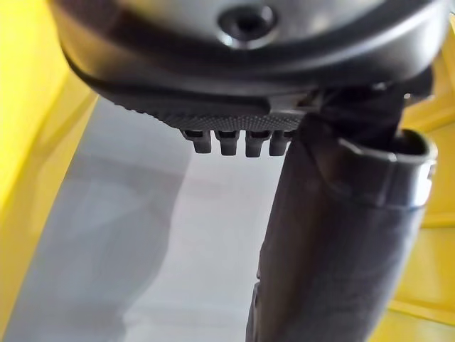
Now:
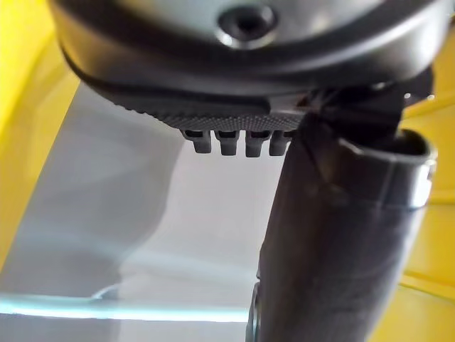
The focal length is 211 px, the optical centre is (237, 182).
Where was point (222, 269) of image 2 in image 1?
[228, 307]
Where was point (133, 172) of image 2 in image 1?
[133, 216]
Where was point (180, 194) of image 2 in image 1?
[180, 233]
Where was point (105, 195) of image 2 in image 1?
[107, 242]
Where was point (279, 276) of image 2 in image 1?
on the gripper
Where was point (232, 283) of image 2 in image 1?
[239, 322]
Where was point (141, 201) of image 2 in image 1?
[142, 245]
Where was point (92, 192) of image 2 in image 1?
[94, 240]
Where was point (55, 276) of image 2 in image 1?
[60, 330]
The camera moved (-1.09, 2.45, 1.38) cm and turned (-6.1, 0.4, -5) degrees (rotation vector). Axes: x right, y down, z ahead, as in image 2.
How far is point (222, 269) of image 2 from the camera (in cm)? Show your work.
Match in image 1: (228, 307)
Lens distortion: small
Without the rotation = (228, 307) rotated by (6.1, -0.4, 5) degrees = (218, 277)
Shift in y = 277 − 269 = 8 px, too small to triangulate
Depth by eye ≈ 47.3 cm
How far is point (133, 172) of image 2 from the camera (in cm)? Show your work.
Match in image 1: (133, 216)
Lens distortion: small
Without the rotation = (133, 216) rotated by (6.1, -0.4, 5) degrees = (131, 184)
Shift in y = 184 − 172 = 12 px
Pixels from centre = 184 − 182 = 2 px
Depth = (focal length × move down − pixels from centre × move ahead) / shift = (211 × 2.45 − 2 × 1.38) / 12 = (516.95 − 2.76) / 12 = 514.19 / 12 = 42.8 cm
